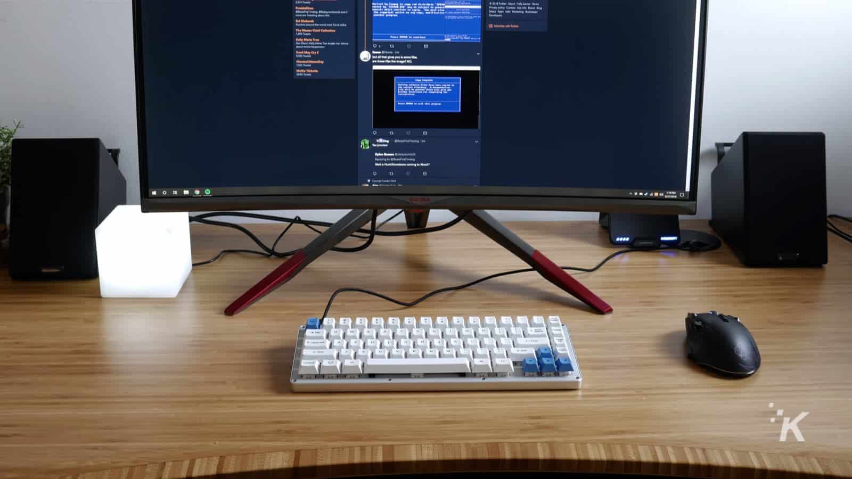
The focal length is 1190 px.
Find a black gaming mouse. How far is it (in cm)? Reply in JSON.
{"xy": [722, 344], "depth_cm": 134.6}
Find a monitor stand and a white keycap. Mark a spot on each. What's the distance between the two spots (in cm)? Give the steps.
Monitor stand: at (470, 216), depth ≈ 161.3 cm
White keycap: at (417, 365), depth ≈ 131.5 cm
Offset in the image plane ≈ 18.4 cm
Depth offset = 161.3 - 131.5 = 29.8 cm
Straight-line distance = sqrt(offset in the image plane^2 + depth offset^2) = sqrt(18.4^2 + 29.8^2) = 35.0 cm
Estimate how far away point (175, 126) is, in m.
1.510
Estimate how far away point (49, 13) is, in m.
1.793
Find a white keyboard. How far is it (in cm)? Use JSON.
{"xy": [435, 354], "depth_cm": 133.5}
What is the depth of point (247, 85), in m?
1.505
